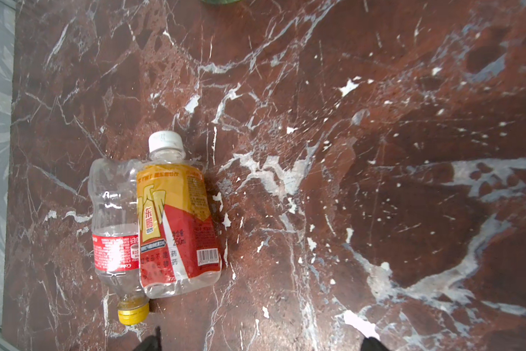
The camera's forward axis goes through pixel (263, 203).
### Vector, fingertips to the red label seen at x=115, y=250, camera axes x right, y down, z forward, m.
(-0.130, -0.016, 0.129)

